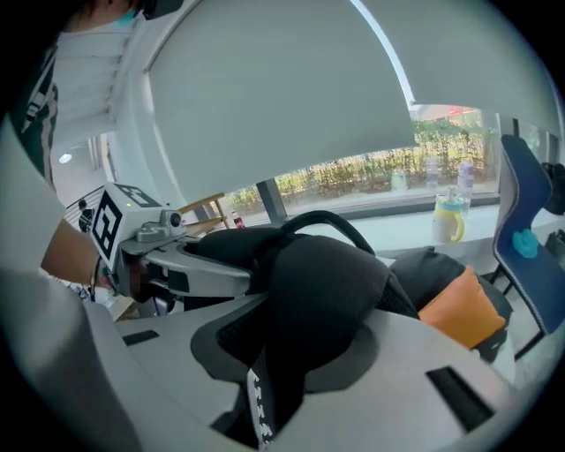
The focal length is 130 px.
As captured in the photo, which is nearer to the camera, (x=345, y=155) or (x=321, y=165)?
(x=345, y=155)

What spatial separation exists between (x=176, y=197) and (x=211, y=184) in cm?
62.8

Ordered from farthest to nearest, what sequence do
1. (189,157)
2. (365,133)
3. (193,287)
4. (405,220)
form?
(189,157), (405,220), (365,133), (193,287)

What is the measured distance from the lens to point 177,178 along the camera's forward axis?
1153 mm

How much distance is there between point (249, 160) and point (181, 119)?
812 mm

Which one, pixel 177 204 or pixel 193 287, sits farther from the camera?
pixel 177 204

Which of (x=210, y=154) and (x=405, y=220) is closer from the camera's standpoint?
(x=405, y=220)

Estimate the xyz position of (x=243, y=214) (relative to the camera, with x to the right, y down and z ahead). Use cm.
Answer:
(-39.9, -10.8, 128.0)

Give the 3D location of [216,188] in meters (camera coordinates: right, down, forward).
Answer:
(-0.537, -0.301, 0.984)

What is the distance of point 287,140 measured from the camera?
62.3 centimetres

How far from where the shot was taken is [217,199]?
0.696 m

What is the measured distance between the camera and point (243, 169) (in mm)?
806

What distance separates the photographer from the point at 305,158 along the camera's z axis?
0.636 m

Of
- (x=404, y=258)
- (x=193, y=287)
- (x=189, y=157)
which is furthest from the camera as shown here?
(x=189, y=157)

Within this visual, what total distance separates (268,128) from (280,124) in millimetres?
71

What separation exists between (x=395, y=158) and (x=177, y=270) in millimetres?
1039

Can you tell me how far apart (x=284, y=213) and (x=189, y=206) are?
2.172 ft

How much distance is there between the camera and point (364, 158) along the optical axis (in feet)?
2.305

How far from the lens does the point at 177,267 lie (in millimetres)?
94

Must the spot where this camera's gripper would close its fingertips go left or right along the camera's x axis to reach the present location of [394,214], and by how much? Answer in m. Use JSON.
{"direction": "right", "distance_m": 0.663}

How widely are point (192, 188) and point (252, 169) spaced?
30.31 inches

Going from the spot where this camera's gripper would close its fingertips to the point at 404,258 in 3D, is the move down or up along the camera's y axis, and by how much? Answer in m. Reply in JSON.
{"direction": "down", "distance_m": 0.067}

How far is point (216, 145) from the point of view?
0.786 meters

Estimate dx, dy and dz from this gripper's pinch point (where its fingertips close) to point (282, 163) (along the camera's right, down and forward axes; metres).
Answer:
(0.003, -0.397, 0.589)

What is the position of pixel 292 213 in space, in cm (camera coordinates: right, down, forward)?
(7.2, -10.1, 105.4)

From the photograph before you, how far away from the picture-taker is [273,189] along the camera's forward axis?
919 mm

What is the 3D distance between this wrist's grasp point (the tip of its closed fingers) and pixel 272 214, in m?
0.883
